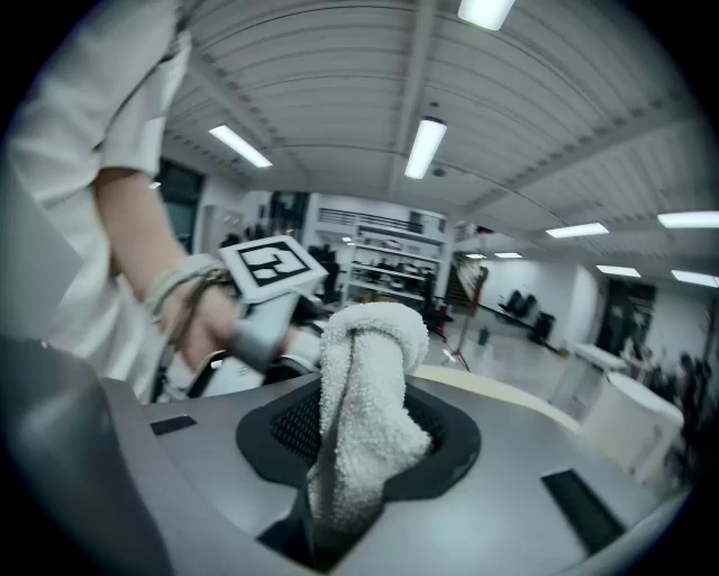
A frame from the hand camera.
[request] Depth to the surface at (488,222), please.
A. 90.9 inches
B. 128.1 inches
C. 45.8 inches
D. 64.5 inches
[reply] B.
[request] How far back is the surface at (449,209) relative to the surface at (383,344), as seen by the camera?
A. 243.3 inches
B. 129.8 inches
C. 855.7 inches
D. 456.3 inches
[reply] B.
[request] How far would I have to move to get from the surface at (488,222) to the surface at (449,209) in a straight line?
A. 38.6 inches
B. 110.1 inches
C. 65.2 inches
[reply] A.
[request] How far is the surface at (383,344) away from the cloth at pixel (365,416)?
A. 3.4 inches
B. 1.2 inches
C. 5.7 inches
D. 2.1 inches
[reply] B.
